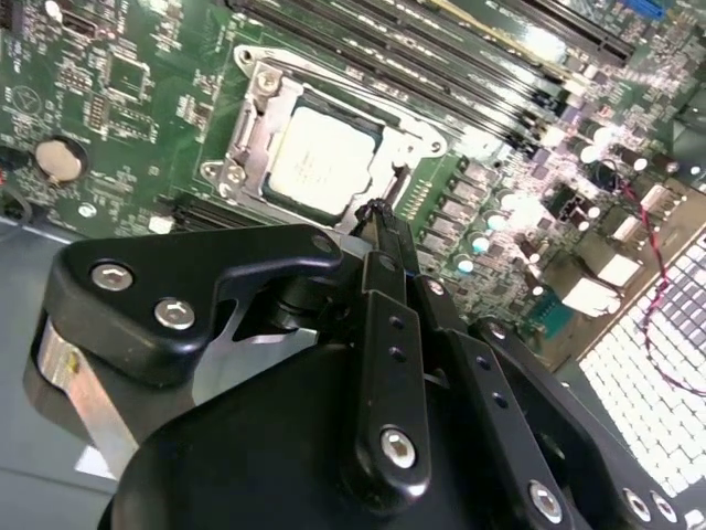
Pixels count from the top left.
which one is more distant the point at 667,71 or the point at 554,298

point at 554,298

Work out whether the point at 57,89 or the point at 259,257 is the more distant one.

point at 57,89

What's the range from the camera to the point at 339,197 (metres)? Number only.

0.213

